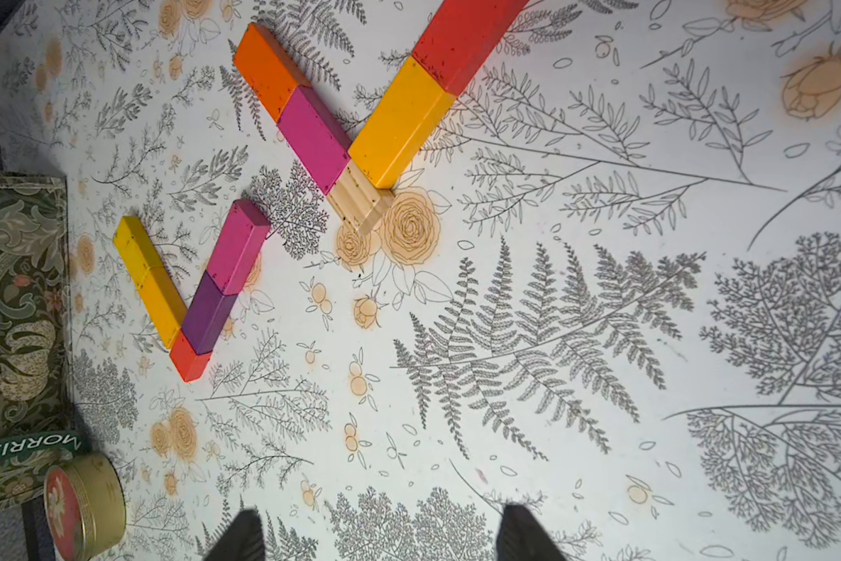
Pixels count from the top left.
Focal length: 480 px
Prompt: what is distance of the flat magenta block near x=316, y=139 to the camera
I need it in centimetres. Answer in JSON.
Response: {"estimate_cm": 28.5}

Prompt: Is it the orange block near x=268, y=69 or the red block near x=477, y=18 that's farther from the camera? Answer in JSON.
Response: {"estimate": "orange block"}

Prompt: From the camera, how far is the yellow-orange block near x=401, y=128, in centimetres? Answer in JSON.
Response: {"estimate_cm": 25.1}

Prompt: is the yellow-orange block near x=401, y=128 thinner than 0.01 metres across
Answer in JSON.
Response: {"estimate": false}

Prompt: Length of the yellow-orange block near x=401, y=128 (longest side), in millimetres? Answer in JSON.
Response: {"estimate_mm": 59}

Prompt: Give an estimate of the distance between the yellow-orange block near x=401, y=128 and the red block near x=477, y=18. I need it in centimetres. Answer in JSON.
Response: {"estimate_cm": 6.0}

